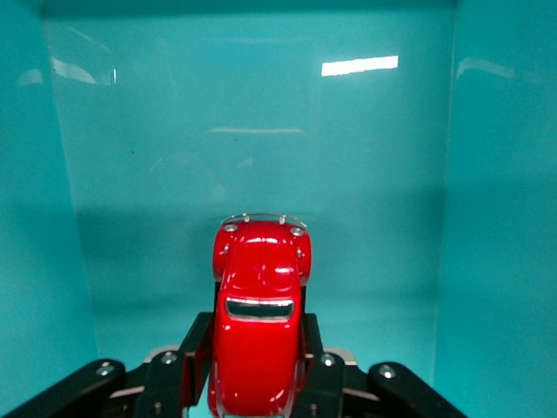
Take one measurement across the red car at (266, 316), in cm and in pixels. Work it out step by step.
Real size: about 3.4 cm
Edge pixels: (215, 315), (300, 318)
Apparent size = sqrt((300 - 215)^2 + (318 - 315)^2) = 85 px
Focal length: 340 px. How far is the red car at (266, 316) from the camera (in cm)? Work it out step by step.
Depth = focal length * real size / apparent size = 340 * 3.4 / 85 = 13.6 cm
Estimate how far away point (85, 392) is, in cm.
9.8
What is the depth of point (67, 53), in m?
0.17
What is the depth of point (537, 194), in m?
0.13
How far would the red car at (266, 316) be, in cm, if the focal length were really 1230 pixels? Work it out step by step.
Depth = focal length * real size / apparent size = 1230 * 3.4 / 85 = 49.2 cm
